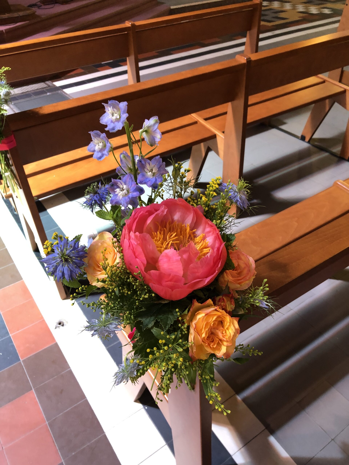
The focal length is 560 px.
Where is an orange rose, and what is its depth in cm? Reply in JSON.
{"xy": [210, 331], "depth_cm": 74.4}
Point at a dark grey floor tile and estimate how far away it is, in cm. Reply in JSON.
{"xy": [75, 428], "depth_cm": 130.5}
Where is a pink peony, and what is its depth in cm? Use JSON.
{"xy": [172, 248], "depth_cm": 74.6}
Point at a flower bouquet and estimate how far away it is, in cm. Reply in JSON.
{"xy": [161, 263], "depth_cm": 73.6}
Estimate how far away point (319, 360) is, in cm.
142.4
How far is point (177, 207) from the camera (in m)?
0.78
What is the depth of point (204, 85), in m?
1.54
